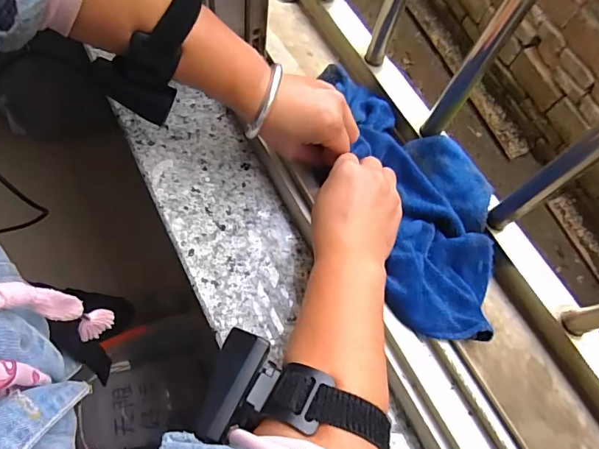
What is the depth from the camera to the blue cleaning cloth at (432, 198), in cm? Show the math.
Edge pixels: (340, 65), (420, 336)
True size across the view ≈ 28.6 cm
Size in pixels = √((420 − 340)² + (336 − 65)²) = 283 px
Focal length ≈ 450 px
Distance from the camera = focal length × true size / size in pixels = 450 × 28.6 / 283 = 45.5 cm
